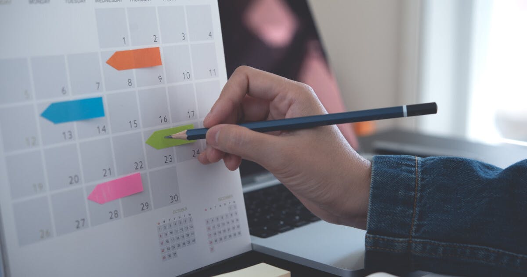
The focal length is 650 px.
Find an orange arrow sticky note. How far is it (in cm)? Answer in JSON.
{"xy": [135, 58], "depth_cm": 44.2}
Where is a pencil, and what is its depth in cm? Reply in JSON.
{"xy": [321, 121], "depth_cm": 44.5}
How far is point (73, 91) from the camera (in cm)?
41.9
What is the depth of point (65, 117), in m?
0.42
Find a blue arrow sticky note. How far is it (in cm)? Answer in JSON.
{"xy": [74, 110], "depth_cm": 41.9}
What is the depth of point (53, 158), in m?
0.41
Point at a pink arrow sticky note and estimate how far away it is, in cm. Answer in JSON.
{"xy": [117, 189], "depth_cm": 43.4}
